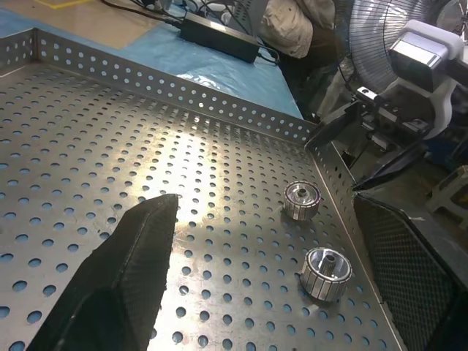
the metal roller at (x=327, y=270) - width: 0.03 m.
